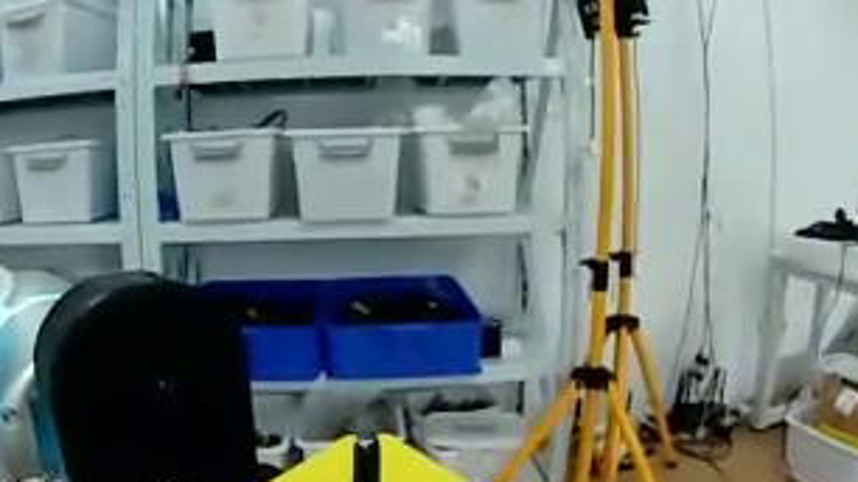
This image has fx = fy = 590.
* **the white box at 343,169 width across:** 24.8 centimetres
